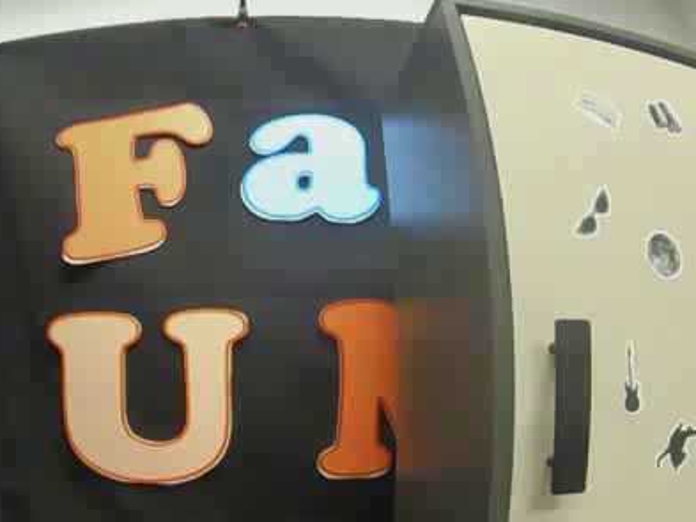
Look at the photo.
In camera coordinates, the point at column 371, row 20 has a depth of 113cm.
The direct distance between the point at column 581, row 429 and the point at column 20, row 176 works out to 97cm.
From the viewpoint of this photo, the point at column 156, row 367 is 84cm away.
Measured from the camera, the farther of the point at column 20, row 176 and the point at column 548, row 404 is the point at column 20, row 176.
